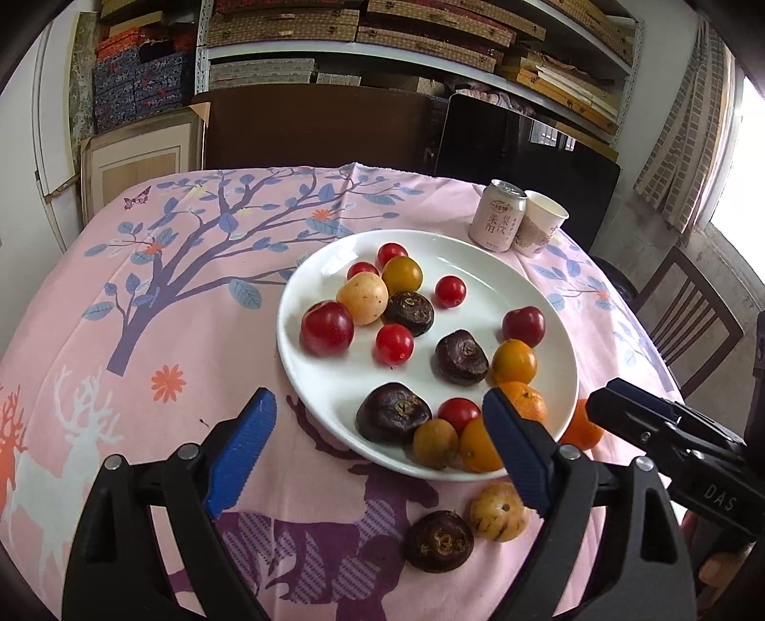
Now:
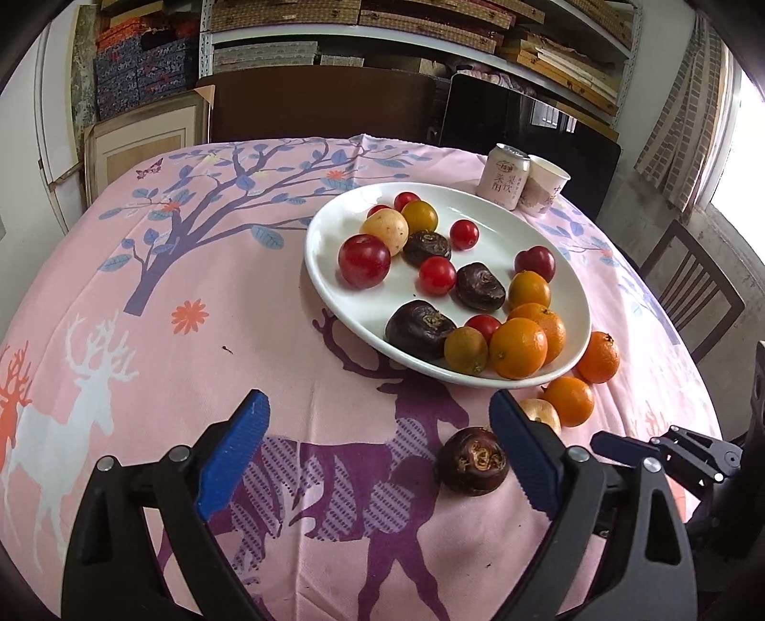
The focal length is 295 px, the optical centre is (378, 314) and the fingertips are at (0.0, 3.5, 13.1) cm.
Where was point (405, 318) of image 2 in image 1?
[375, 407]
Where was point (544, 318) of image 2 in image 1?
[524, 403]
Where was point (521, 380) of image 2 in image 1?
[491, 473]
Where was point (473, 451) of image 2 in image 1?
[437, 536]
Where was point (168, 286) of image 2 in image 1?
[147, 345]
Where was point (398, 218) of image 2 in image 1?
[376, 284]
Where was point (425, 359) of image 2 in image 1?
[392, 453]
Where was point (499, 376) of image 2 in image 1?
[467, 470]
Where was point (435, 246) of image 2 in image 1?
[416, 313]
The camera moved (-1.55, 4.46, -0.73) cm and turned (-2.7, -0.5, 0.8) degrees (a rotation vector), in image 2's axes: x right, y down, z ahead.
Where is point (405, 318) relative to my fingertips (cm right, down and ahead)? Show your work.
Same point in image 1: (375, 407)
Lens distortion: small
With the camera's turn undone = (375, 407) rotated by (2.7, 0.5, -0.8) degrees = (379, 392)
Parallax in y = 392 - 318 = 74 px
Pixels from centre = 392 - 314 = 78 px
Depth = (focal length * move down - pixels from centre * move ahead) / parallax = (295 * 4.46 - 78 * (-0.73)) / 74 = (1315.7 - (-56.94)) / 74 = 1372.64 / 74 = 18.5 cm
Right of the camera = (x - centre x) * depth / focal length = (405 - 378) * 18.5 / 295 = 1.7 cm
Down from the camera = (y - centre y) * depth / focal length = (318 - 314) * 18.5 / 295 = 0.3 cm
Offset = (right, down, depth) - fingertips = (1.7, 0.3, 18.5) - (0.0, 3.5, 13.1) = (1.7, -3.2, 5.4) cm
Would the fingertips close on that exact spot? no
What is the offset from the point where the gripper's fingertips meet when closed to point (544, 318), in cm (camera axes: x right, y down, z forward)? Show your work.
Same point in image 1: (524, 403)
Lens distortion: too large to triangulate
Depth by eye ~ 17.4 cm
Right of the camera ~ 11.1 cm
Down from the camera ~ 0.2 cm
Offset = (right, down, depth) - fingertips = (11.1, 0.2, 17.4) - (0.0, 3.5, 13.1) = (11.1, -3.3, 4.3) cm
Would the fingertips close on that exact spot? no
